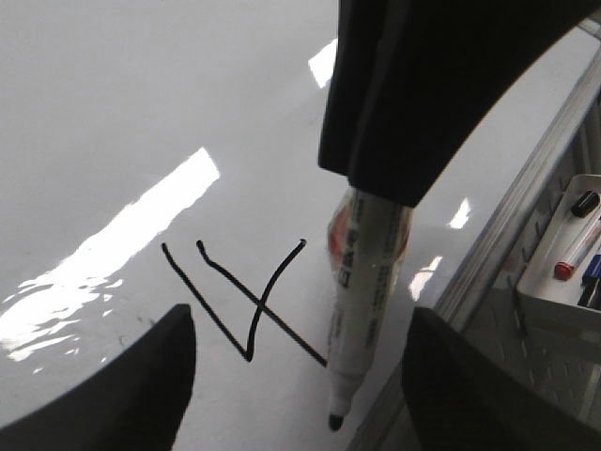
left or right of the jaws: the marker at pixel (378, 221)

To bring the tool in line with the marker at pixel (378, 221), nudge it right.

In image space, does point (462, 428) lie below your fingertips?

Yes.

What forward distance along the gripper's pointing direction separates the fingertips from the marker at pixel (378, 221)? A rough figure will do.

Moving straight along its axis, the tool tip reaches the level of the marker at pixel (378, 221) after 2 cm.

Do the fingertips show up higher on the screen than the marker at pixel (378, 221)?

No.

